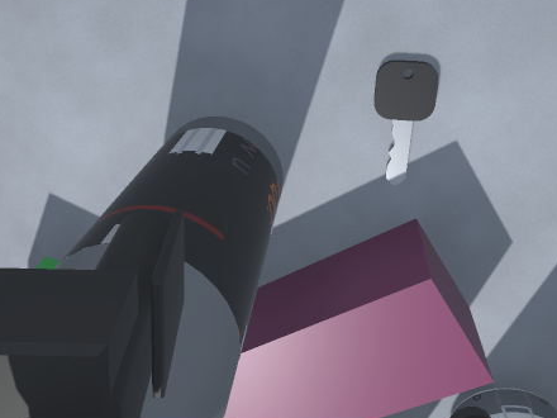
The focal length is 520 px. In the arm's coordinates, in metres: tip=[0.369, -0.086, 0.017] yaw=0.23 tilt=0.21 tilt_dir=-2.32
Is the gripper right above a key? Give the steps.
Key: at (404, 107)
Going straight down, the gripper lands at: (393, 114)
Offset right in the image ≈ 0.004 m
Offset up in the image ≈ 0.003 m
Image right, in the arm's axes = (cos(yaw), sin(yaw)) = (cos(0.23), sin(0.23)) = (0.974, 0.228)
Image up, in the arm's axes = (-sin(yaw), cos(yaw)) = (-0.228, 0.974)
Move = offset right × image right + offset up × image up = 0.004 × (0.974, 0.228) + 0.003 × (-0.228, 0.974) = (0.003, 0.004) m
New position = tip + move = (0.369, -0.086) + (0.003, 0.004) = (0.372, -0.082) m
Distance to move = √(0.003² + 0.004²) = 0.005 m
Lined up (within 0.02 m)? 0.005 < 0.02, so yes
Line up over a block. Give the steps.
Block: at (358, 337)
Going straight down, the gripper lands at: (393, 114)
Offset right in the image ≈ -0.006 m
Offset up in the image ≈ -0.079 m
Image right, in the arm's axes = (cos(yaw), sin(yaw)) = (cos(0.23), sin(0.23)) = (0.974, 0.228)
Image up, in the arm's axes = (-sin(yaw), cos(yaw)) = (-0.228, 0.974)
Move = offset right × image right + offset up × image up = -0.006 × (0.974, 0.228) + (-0.079) × (-0.228, 0.974) = (0.012, -0.078) m
New position = tip + move = (0.369, -0.086) + (0.012, -0.078) = (0.381, -0.164) m
Distance to move = √(0.012² + (-0.078)²) = 0.079 m
Lined up to begin with (within 0.02 m)? 0.079 ≥ 0.02, so no
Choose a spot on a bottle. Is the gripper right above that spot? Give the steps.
Bottle: at (218, 256)
Going straight down, the gripper lands at: (393, 114)
Offset right in the image ≈ -0.052 m
Offset up in the image ≈ -0.017 m
Image right, in the arm's axes = (cos(yaw), sin(yaw)) = (cos(0.23), sin(0.23)) = (0.974, 0.228)
Image up, in the arm's axes = (-sin(yaw), cos(yaw)) = (-0.228, 0.974)
Move = offset right × image right + offset up × image up = -0.052 × (0.974, 0.228) + (-0.017) × (-0.228, 0.974) = (-0.047, -0.028) m
New position = tip + move = (0.369, -0.086) + (-0.047, -0.028) = (0.322, -0.114) m
Distance to move = √((-0.047)² + (-0.028)²) = 0.055 m
Lined up (within 0.02 m)? 0.055 ≥ 0.02, so no
